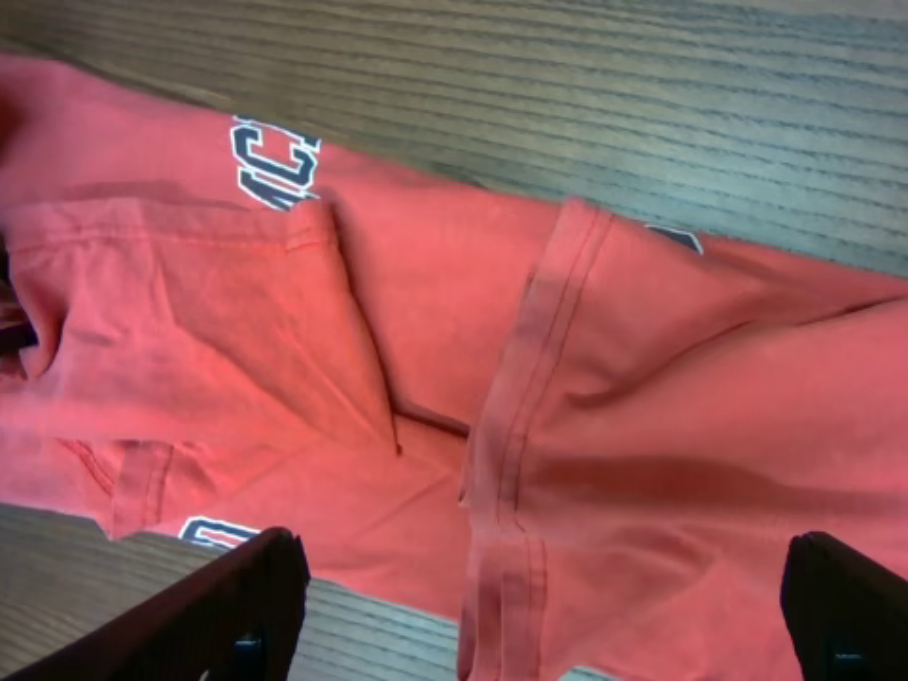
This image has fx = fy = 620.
Along the line the hand is pointing, how far ahead of the fingertips does the red T-shirt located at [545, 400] lie? No need to be exact. Tell me briefly.
Roughly 14 centimeters ahead of the tips.
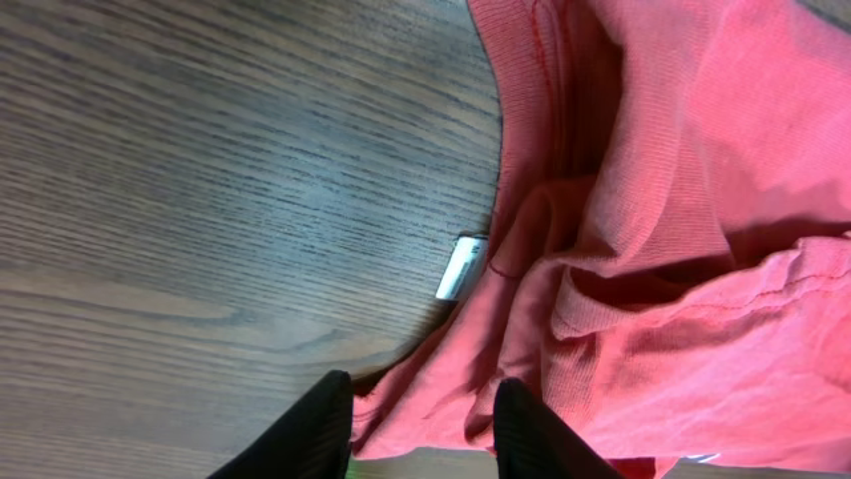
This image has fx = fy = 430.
Along the line the hand is pointing, how far ahead of the fingertips does the white label located at [466, 265] lie? No need to be exact. Tell me briefly.
Roughly 7 centimeters ahead of the tips.
